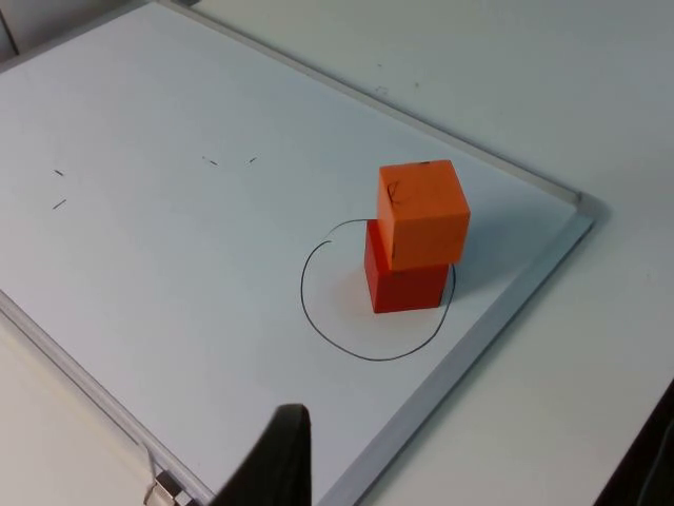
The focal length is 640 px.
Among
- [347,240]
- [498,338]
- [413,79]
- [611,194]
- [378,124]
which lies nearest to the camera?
[498,338]

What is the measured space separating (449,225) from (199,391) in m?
0.201

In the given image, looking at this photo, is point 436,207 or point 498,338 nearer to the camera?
point 436,207

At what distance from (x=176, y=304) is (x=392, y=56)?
39.7 centimetres

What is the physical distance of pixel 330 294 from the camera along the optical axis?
1.617ft

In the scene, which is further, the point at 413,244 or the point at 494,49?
the point at 494,49

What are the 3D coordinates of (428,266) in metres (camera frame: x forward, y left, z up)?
(0.448, -0.061, -0.001)

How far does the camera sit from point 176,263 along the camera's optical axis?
0.515 m

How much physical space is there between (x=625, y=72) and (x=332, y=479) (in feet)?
1.799

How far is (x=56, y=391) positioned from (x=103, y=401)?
1.43 inches

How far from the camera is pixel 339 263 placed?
1.687ft

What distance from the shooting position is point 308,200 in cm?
56.2

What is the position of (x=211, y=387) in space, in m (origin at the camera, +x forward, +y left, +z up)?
(0.442, 0.088, -0.084)

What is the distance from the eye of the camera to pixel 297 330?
18.59 inches

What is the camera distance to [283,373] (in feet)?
1.471

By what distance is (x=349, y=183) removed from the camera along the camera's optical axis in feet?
1.890

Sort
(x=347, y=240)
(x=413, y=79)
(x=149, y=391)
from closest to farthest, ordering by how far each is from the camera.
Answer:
(x=149, y=391) < (x=347, y=240) < (x=413, y=79)

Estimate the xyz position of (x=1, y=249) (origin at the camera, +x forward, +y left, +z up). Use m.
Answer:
(0.526, 0.273, 0.012)

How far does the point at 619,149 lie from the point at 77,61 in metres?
0.566

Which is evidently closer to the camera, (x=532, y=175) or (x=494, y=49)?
(x=532, y=175)

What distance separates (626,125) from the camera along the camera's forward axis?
0.638 m

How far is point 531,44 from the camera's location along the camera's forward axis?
0.736m

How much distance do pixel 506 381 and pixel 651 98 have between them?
38.9 cm
